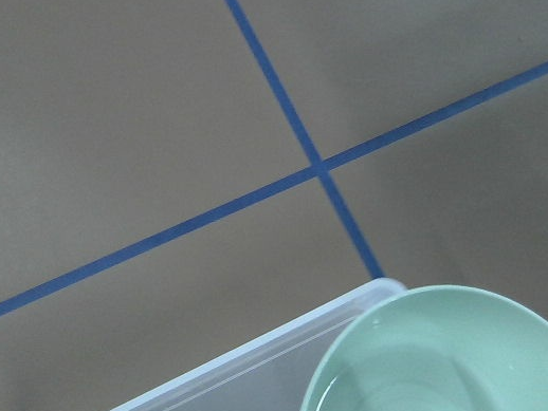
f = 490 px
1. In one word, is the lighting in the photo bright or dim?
Dim
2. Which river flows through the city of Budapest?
The Danube
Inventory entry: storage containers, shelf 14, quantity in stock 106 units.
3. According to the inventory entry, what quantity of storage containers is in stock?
There are 106 units of storage containers in stock.
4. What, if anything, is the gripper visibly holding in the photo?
Nothing visible
5. The spot @ (208, 389) vs the spot @ (453, 378): is the first one nearer the camera? Return a boolean.
False
6. Distance of the spot at pixel (99, 111) from the lens?
41.1 centimetres.
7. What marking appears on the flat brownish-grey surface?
Crossing blue lines
